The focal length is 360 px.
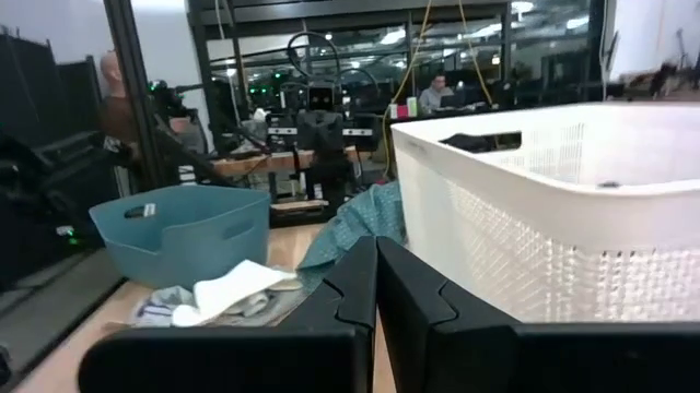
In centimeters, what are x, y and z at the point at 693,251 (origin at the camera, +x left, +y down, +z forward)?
(-13.9, 2.2, 14.1)

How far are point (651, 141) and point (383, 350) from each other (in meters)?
0.383

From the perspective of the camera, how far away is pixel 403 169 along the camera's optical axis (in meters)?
0.417

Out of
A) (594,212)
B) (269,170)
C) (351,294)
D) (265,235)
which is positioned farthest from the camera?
(269,170)

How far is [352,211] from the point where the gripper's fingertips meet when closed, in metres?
0.370

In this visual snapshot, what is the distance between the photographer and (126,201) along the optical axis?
24.16 inches

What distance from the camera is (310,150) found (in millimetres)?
556

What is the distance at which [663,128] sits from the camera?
15.18 inches

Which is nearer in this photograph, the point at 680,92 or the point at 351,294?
the point at 351,294

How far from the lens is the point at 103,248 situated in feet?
2.379

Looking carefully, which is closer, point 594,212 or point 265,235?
point 594,212

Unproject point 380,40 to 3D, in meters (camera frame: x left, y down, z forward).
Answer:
(-0.327, -1.661, 3.763)

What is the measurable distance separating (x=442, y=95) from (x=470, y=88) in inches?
12.68

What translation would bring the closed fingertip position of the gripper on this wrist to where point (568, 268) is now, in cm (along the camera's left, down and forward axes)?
(-8.6, 1.3, 4.6)

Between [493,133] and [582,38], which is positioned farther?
[582,38]

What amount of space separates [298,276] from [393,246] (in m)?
0.401

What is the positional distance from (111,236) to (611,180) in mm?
741

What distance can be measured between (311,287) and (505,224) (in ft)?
1.063

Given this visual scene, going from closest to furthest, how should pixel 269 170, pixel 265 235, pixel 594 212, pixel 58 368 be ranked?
1. pixel 594 212
2. pixel 58 368
3. pixel 265 235
4. pixel 269 170

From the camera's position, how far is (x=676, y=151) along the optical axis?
373 millimetres

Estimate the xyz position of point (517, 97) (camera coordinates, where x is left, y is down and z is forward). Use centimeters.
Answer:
(-185.8, -109.6, 389.3)

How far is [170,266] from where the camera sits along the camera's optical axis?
1.556 feet

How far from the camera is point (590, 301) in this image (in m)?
0.152

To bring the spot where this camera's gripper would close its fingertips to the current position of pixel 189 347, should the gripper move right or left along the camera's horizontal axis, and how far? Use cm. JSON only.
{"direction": "left", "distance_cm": 2.6}

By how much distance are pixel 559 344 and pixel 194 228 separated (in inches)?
18.56

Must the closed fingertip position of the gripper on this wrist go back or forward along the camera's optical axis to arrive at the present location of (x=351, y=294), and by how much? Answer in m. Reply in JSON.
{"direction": "back", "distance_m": 0.040}

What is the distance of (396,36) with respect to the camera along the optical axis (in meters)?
3.766
